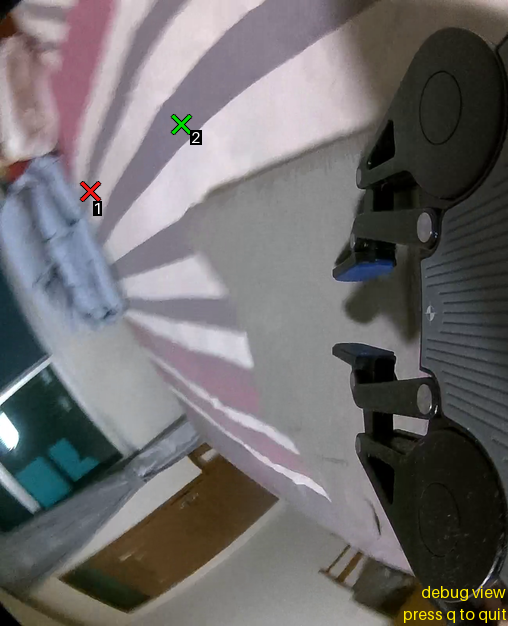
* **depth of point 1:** 0.49 m
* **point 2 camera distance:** 0.19 m
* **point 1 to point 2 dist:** 0.44 m
